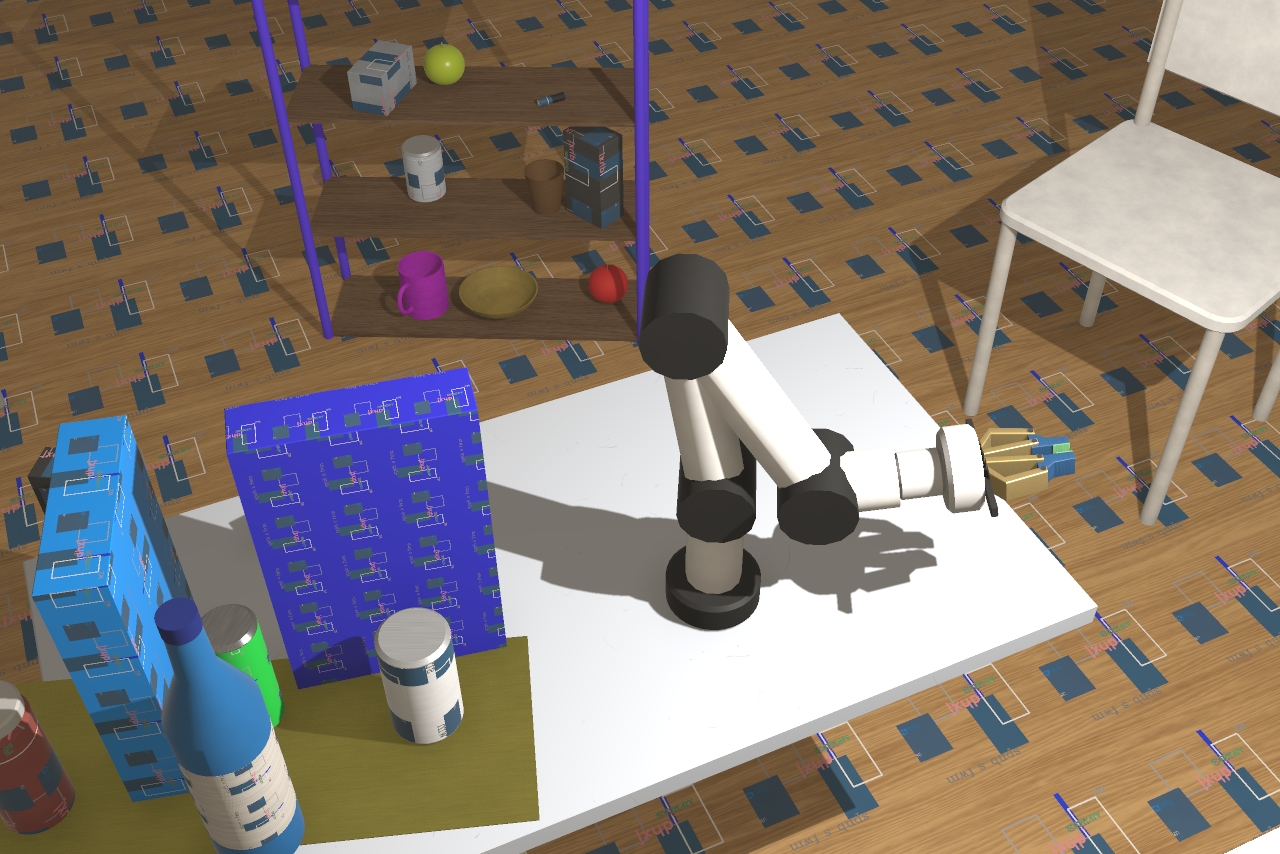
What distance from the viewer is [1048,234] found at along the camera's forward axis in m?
2.227

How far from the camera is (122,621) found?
41.48 inches

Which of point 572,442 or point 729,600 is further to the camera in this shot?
point 572,442

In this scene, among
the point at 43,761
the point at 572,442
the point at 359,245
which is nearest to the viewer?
the point at 43,761

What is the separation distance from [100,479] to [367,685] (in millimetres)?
333

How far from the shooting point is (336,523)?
116.3 centimetres

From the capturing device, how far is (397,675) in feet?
3.873

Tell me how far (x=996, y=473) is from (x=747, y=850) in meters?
0.948

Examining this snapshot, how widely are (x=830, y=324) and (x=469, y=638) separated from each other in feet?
2.078

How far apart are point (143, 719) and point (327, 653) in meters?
0.185

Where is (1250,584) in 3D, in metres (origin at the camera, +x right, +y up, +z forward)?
(1.011, -0.261, 2.284)

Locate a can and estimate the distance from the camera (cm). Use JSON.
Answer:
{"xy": [419, 674], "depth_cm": 117.9}

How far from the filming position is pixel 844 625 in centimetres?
134.9

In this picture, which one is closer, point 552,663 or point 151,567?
point 151,567

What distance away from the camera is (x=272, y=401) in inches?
44.31

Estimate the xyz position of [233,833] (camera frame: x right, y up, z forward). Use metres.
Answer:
(-0.329, -0.329, 1.118)

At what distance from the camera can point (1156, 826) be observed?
1965 millimetres

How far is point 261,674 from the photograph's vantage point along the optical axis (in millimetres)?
1213
